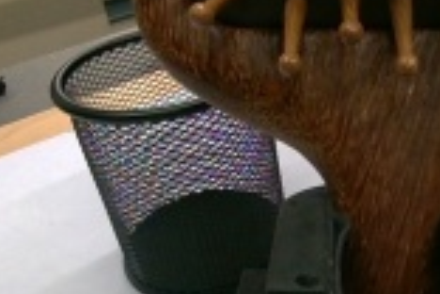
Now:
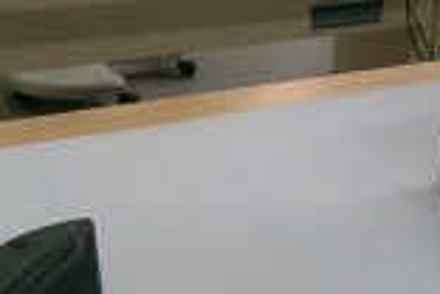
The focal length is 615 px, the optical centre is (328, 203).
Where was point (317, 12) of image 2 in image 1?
[110, 5]
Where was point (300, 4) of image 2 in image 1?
[88, 0]
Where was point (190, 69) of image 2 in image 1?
out of view
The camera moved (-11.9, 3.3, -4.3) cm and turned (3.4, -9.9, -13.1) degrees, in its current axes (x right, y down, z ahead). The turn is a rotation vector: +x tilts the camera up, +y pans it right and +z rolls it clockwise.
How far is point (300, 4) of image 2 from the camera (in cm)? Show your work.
In image 1: (88, 0)
Lens distortion: small
Without the rotation = (88, 0) rotated by (-3.4, 9.9, 13.1) degrees = (250, 13)
Shift in x = 250 - 300 = -50 px
Pixels from centre = 250 - 328 = -78 px
Depth = (focal length × move right - pixels from centre × move ahead) / shift = (615 × (-11.9) - (-78) × (-4.3)) / (-50) = (-7318.5 - 335.4) / (-50) = -7653.9 / (-50) = 153.1 cm
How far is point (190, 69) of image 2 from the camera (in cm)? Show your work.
In image 1: out of view, so can't triangulate
Depth ≈ 216.0 cm
